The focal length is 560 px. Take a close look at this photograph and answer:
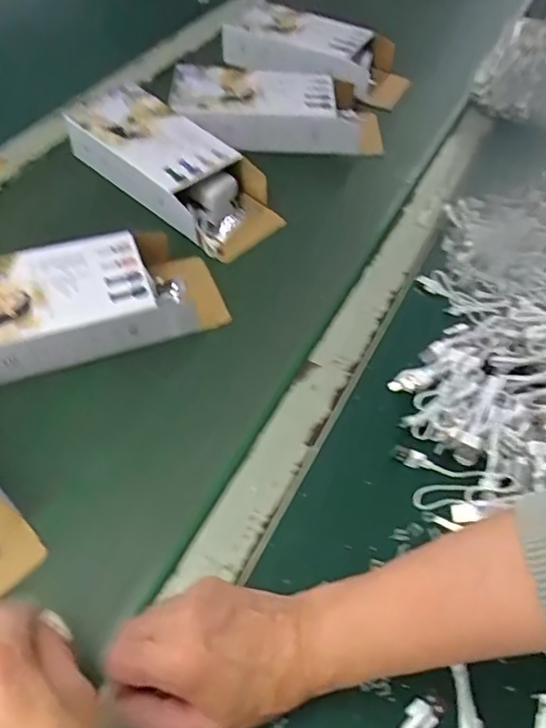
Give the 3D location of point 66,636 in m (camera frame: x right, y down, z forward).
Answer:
(-0.111, 0.147, 0.304)

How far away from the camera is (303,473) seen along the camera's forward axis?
42.4 centimetres

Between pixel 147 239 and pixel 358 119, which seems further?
pixel 358 119

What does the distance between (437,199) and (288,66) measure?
0.303 meters

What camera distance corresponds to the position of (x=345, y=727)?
0.328m

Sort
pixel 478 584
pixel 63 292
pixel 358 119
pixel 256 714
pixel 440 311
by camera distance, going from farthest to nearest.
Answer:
pixel 358 119 → pixel 440 311 → pixel 63 292 → pixel 256 714 → pixel 478 584

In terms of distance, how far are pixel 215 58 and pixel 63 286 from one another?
1.727ft

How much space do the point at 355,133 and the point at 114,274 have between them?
14.10 inches

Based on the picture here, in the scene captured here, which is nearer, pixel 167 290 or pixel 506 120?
pixel 167 290

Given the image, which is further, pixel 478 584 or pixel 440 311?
pixel 440 311

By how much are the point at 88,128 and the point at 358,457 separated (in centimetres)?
45.2

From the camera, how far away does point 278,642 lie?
31.1 cm

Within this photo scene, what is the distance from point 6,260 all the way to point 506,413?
0.423 m

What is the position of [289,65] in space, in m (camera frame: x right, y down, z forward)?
(0.022, -0.403, 0.761)

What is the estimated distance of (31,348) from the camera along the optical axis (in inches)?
17.57

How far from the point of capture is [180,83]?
667 millimetres

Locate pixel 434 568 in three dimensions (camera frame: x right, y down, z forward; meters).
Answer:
(0.082, 0.104, 0.286)

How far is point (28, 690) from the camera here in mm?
238

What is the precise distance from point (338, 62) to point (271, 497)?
56.3 cm

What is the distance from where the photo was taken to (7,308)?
447 mm

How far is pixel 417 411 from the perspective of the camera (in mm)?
447

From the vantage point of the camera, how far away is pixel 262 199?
609 millimetres

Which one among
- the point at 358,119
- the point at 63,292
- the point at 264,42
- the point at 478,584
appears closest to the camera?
the point at 478,584
